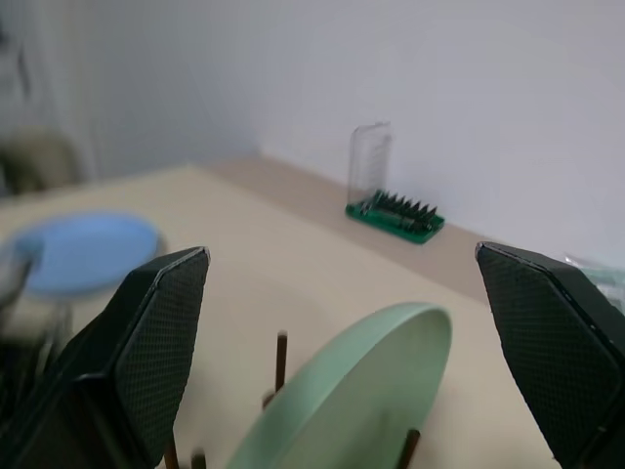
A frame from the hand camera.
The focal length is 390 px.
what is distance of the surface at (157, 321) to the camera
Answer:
About 6.9 centimetres.
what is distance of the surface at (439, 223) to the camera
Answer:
About 66.3 centimetres.
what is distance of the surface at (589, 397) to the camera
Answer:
About 6.3 centimetres.
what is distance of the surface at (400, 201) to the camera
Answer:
About 72.4 centimetres.
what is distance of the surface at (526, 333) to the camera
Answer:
About 7.9 centimetres.
